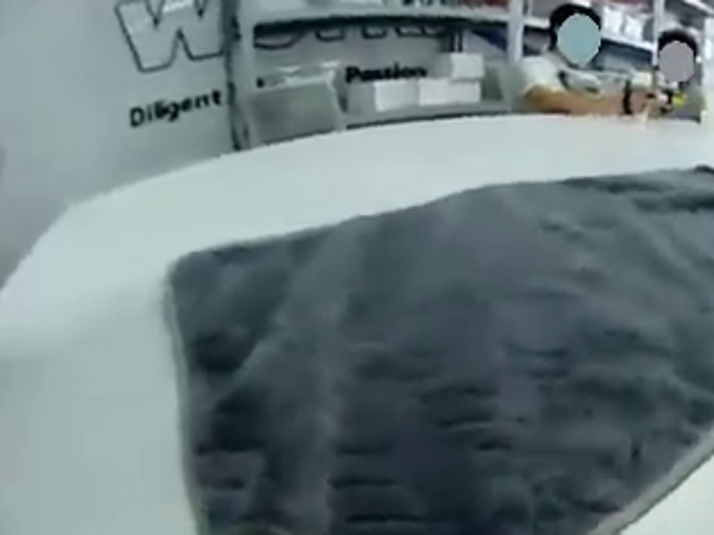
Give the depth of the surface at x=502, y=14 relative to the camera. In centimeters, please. Its depth is about 237.0 cm.
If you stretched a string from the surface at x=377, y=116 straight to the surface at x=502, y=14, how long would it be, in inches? My estimate is 37.5 in.
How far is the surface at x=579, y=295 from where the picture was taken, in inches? About 9.2 in from the camera.
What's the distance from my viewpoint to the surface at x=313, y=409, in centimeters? Roughly 18.0 cm from the viewpoint.
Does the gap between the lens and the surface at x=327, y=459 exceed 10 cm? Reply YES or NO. YES
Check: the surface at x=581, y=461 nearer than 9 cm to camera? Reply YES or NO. NO
